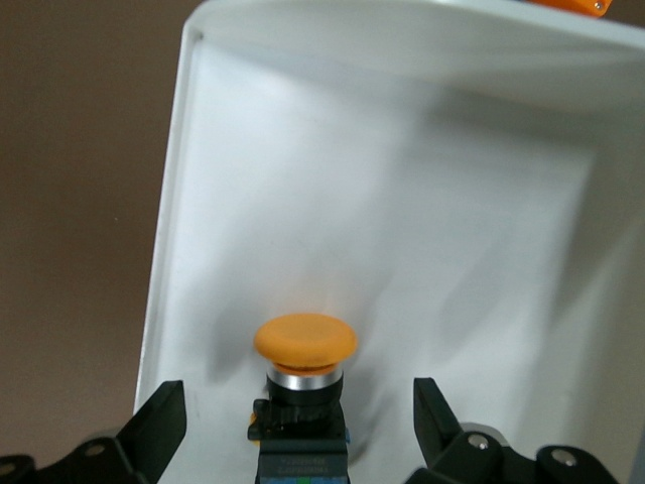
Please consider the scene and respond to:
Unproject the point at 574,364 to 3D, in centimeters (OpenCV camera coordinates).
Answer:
(11.0, 5.3, 17.1)

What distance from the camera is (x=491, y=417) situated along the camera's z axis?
0.579ft

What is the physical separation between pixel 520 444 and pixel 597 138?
139mm

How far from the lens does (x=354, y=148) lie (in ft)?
0.503

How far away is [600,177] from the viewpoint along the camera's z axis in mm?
157

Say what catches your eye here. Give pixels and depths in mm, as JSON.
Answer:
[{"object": "button", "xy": [304, 364], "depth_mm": 133}]

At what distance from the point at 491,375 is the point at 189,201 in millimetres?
148

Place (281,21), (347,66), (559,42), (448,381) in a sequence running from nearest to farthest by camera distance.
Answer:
(559,42) → (281,21) → (347,66) → (448,381)

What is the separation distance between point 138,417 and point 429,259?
119 millimetres

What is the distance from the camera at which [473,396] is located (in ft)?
0.569

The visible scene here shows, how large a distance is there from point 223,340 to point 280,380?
0.123 feet

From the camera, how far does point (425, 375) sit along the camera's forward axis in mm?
170

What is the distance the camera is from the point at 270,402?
0.143m

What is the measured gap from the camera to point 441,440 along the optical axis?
0.113 metres

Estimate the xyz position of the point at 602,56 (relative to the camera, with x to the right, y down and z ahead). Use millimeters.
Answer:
(79, -53, 110)

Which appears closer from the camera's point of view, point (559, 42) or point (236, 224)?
point (559, 42)

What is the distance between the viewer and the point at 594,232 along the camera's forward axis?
160mm

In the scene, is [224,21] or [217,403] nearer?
[224,21]
